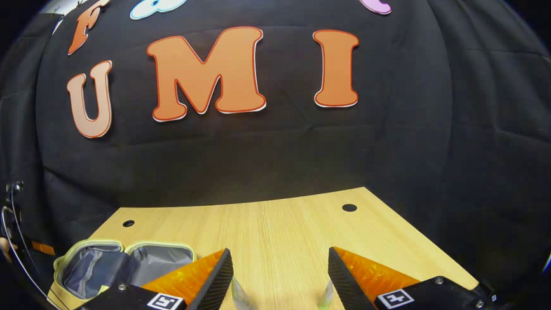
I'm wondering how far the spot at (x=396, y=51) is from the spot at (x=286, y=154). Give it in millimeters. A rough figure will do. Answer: About 623mm.
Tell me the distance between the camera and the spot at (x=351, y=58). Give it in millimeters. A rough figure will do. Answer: 580mm.
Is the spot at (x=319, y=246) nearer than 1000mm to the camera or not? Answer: yes
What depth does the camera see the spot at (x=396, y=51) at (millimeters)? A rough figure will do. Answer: It's 582mm away.
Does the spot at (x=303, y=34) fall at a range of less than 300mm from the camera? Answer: no
